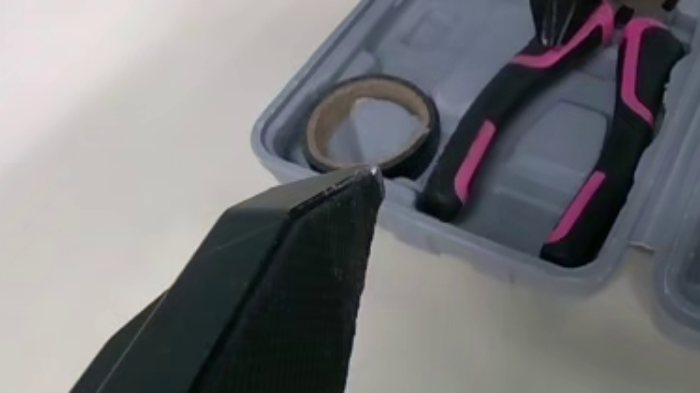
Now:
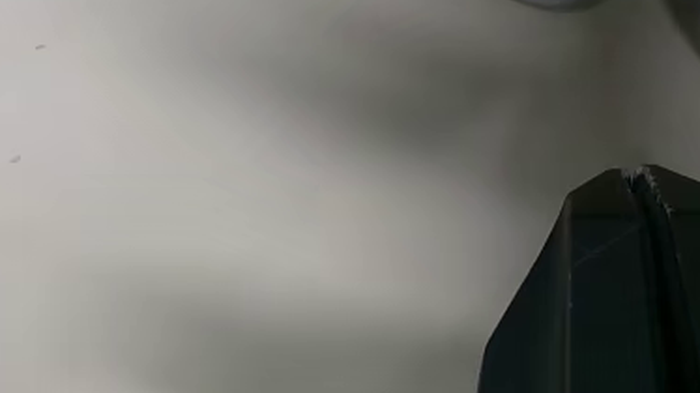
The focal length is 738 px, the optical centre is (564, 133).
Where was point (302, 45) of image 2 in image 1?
[431, 326]
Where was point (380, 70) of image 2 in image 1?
[474, 340]
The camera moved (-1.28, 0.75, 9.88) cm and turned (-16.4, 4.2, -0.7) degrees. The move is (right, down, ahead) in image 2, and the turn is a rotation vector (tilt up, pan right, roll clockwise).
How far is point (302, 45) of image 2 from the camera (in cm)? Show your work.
Match in image 1: (431, 326)
Lens distortion: small
Corrected for the turn = (431, 326) rotated by (16.4, -4.2, 0.7) degrees = (378, 110)
Shift in x = 378 − 302 = 76 px
Pixels from centre = 378 − 564 = -186 px
Depth = (focal length × move right − pixels from centre × move ahead) ÷ shift = (738 × (-1.28) − (-186) × 9.88) ÷ 76 = (-944.64 − (-1837.68)) ÷ 76 = 893.04 ÷ 76 = 11.8 cm
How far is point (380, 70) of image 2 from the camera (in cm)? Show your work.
Match in image 1: (474, 340)
Lens distortion: small
Corrected for the turn = (474, 340) rotated by (16.4, -4.2, 0.7) degrees = (421, 123)
Shift in y = 123 − 70 = 53 px
Pixels from centre = 123 − 133 = -10 px
Depth = (focal length × move down − pixels from centre × move ahead) ÷ shift = (738 × 0.75 − (-10) × 9.88) ÷ 53 = (553.5 − (-98.8)) ÷ 53 = 652.3 ÷ 53 = 12.3 cm
